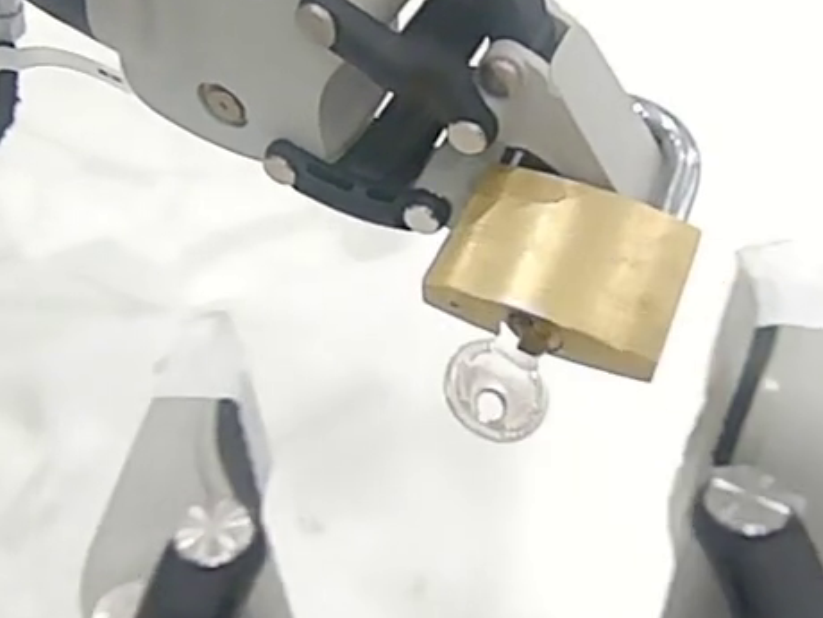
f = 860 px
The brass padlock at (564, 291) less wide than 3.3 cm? No
